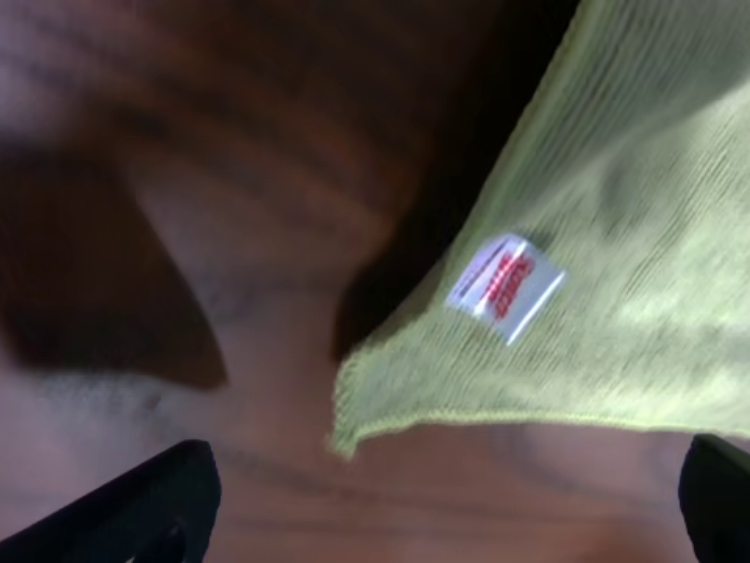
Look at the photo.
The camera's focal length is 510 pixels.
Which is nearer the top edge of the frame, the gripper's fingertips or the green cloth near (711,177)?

the green cloth near (711,177)

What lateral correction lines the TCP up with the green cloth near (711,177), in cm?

right by 7.7

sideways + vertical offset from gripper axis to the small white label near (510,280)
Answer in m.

right by 0.017, up by 0.021

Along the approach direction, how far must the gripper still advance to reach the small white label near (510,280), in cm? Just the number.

3.4

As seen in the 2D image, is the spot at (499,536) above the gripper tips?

no

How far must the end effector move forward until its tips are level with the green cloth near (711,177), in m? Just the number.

0.070

